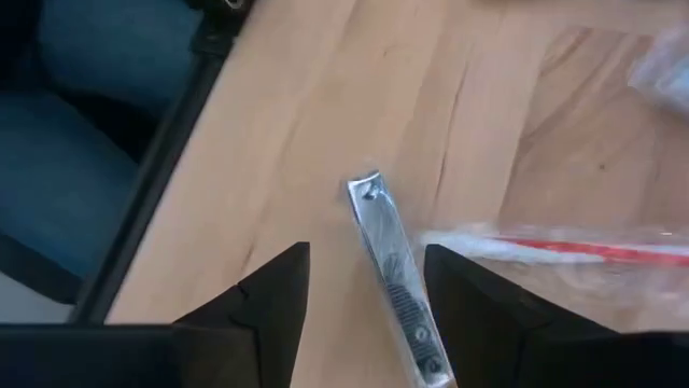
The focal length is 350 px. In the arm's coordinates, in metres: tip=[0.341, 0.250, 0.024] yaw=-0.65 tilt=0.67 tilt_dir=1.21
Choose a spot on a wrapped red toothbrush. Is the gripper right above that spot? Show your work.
Wrapped red toothbrush: at (581, 250)
Where the gripper would land: (384, 262)
Error right in the image: about 0.071 m
Error up in the image: about 0.004 m
Image right, in the arm's axes = (cos(yaw), sin(yaw)) = (cos(-0.65), sin(-0.65)) = (0.796, -0.605)
Image up, in the arm's axes = (-sin(yaw), cos(yaw)) = (0.605, 0.796)
Move = error right * image right + error up * image up = 0.071 * (0.796, -0.605) + 0.004 * (0.605, 0.796) = (0.059, -0.040) m
New position = tip + move = (0.341, 0.250) + (0.059, -0.040) = (0.400, 0.210) m
Length of the move = sqrt(0.059^2 + (-0.040)^2) = 0.071 m
Lined up (within 0.02 m)? 0.071 >= 0.02, so no
